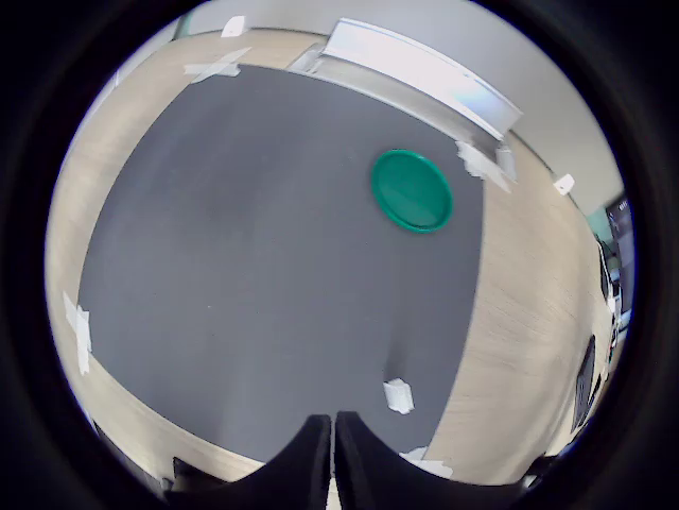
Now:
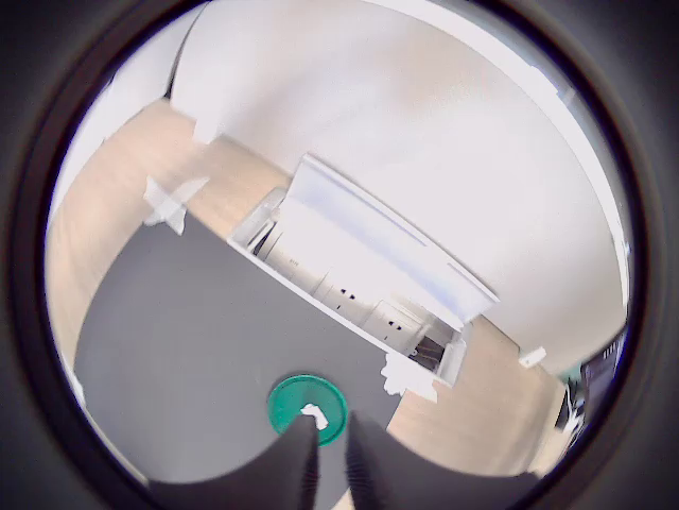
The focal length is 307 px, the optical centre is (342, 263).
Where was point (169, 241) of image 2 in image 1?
[223, 84]
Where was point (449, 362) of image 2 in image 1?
[505, 163]
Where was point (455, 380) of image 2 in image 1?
[517, 179]
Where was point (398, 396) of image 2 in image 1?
[479, 179]
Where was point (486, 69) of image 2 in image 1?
out of view
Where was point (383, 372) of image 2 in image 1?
[459, 155]
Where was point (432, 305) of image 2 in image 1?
[471, 115]
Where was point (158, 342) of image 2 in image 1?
[221, 156]
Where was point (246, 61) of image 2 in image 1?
out of view
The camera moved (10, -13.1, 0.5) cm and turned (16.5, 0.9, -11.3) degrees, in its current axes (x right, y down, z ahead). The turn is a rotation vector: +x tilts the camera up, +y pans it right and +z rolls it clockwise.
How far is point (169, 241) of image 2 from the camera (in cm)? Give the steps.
In image 1: (223, 84)
Lens distortion: too large to triangulate
Estimated depth ≈ 29.8 cm
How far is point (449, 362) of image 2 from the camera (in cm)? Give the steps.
In image 1: (505, 163)
Lens distortion: too large to triangulate
Estimated depth ≈ 36.5 cm
